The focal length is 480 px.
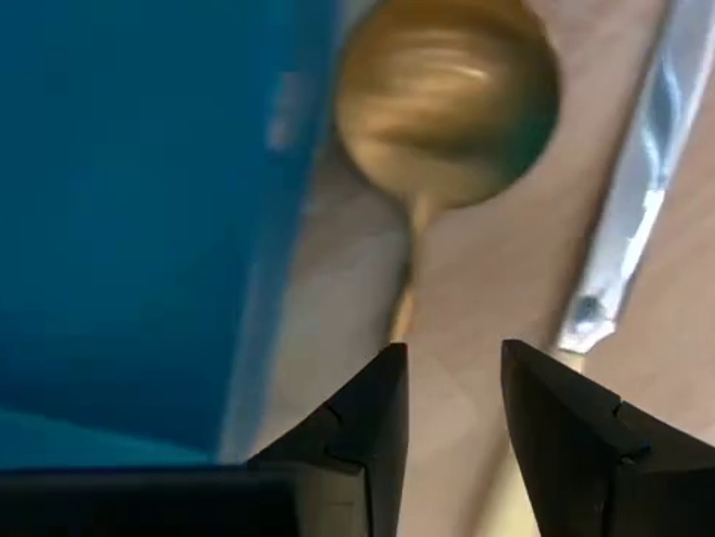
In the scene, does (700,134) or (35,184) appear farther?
(35,184)

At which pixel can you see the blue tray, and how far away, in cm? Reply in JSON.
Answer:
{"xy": [91, 211], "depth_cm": 13.2}

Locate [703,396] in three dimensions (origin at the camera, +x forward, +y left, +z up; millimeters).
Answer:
(132, -103, -38)

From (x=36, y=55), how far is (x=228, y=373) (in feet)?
0.305

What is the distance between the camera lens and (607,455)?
0.058 m

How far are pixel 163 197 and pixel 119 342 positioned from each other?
4.6cm

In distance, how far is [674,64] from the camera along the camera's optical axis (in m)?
0.106

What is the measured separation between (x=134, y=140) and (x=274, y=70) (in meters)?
0.039

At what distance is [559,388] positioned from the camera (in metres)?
0.076

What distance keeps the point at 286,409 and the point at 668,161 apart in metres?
0.124

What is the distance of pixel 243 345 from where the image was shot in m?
0.139

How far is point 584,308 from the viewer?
0.127 meters

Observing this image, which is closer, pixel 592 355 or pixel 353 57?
pixel 353 57

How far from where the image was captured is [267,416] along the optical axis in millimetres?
147

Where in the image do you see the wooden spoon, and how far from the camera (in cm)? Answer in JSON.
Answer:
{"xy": [440, 120], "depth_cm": 10.9}

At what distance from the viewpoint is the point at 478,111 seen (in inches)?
4.23

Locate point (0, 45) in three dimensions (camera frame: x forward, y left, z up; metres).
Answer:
(0.125, 0.086, 0.054)

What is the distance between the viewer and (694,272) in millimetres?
121

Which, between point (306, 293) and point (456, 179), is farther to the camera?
point (306, 293)
